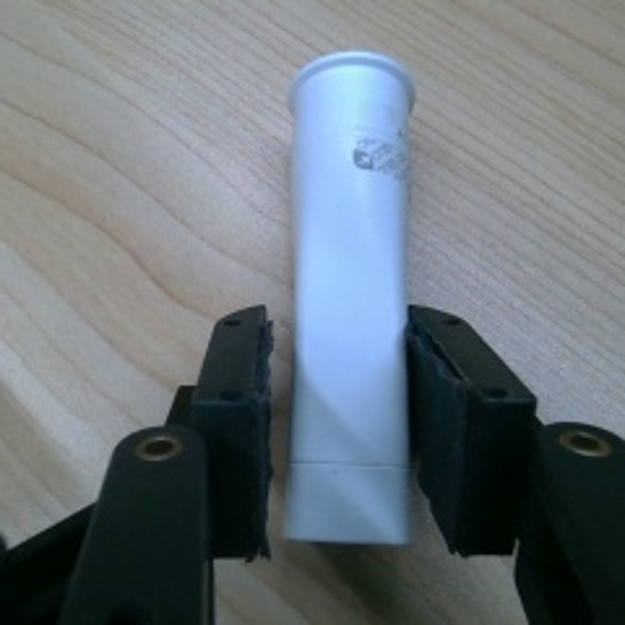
Judging by the image, how wide do you think the white tube is? A rough figure will do. Spell it out. -> sixteen millimetres
Work out how far the white tube is from the camera's viewpoint. A rough figure will do. Spell it out. -> one hundred five millimetres
